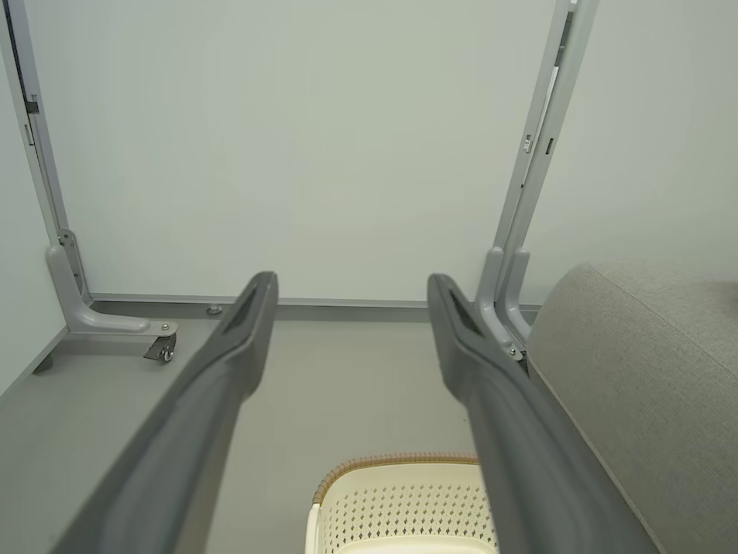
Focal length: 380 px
1. How far into the scene is the spot at (x=507, y=521), counting from the camera?
0.060 meters
2. Estimate the distance from the camera to the spot at (x=215, y=202).
0.770 meters
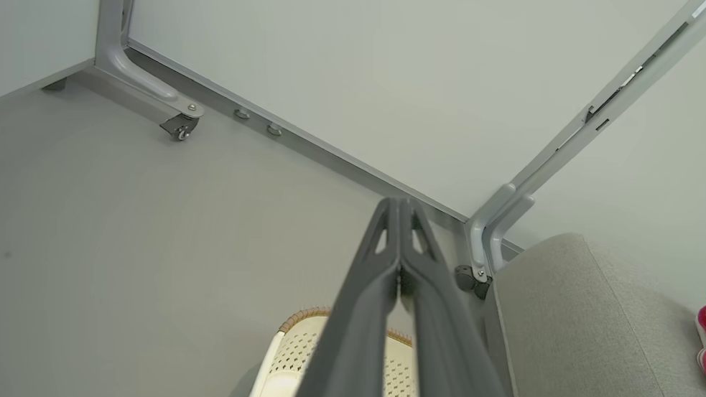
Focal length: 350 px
3. How far into the scene is the spot at (x=442, y=170), counting from the camera?
0.883 meters
4. Estimate the distance from the camera to the spot at (x=172, y=324).
0.529 meters
